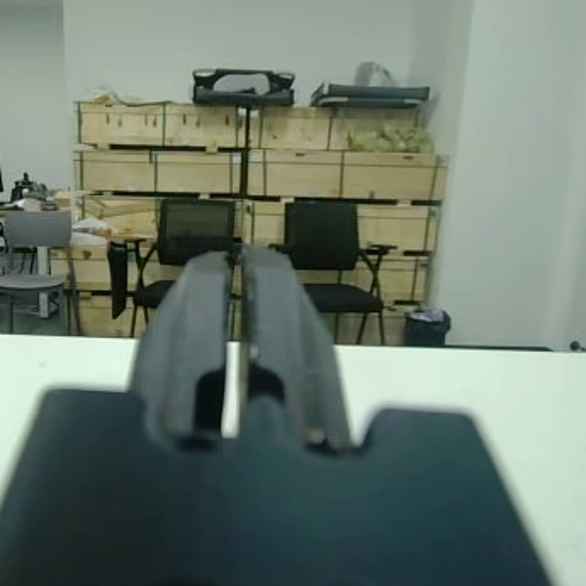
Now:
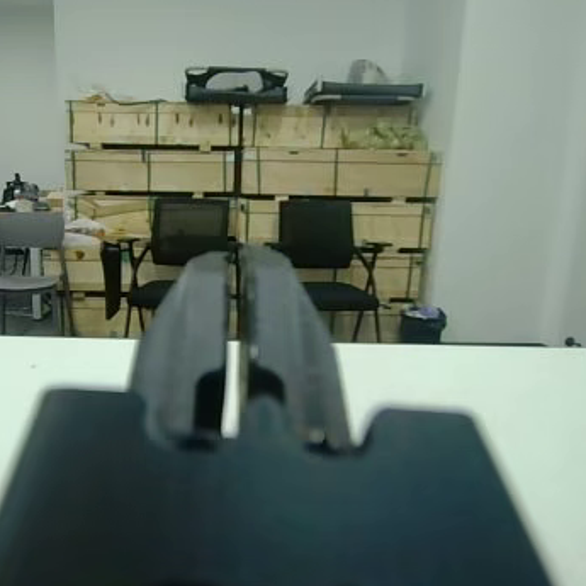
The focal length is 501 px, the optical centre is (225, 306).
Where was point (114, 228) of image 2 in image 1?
[121, 228]
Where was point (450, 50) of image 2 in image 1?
[457, 53]
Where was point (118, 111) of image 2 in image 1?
[125, 112]
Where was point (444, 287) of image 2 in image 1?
[448, 290]
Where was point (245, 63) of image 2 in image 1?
[252, 66]
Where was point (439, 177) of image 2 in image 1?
[444, 180]
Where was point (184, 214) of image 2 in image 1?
[190, 215]
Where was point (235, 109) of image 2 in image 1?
[242, 111]
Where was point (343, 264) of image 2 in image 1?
[348, 266]
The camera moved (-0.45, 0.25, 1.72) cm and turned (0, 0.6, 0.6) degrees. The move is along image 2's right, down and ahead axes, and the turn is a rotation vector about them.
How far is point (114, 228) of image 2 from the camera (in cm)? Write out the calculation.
Match in image 1: (121, 228)
Lens distortion: small
Corrected for the turn = (121, 228) rotated by (0, -0.6, -0.6) degrees = (115, 229)
Disparity in x = 115 - 114 = 1 px, too small to triangulate
Depth by eye ~ 268.6 cm
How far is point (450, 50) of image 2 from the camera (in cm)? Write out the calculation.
Match in image 1: (457, 53)
Lens distortion: small
Corrected for the turn = (457, 53) rotated by (0, -0.6, -0.6) degrees = (448, 52)
Disparity in x = 448 - 450 = -2 px, too small to triangulate
Depth by eye ~ 240.6 cm
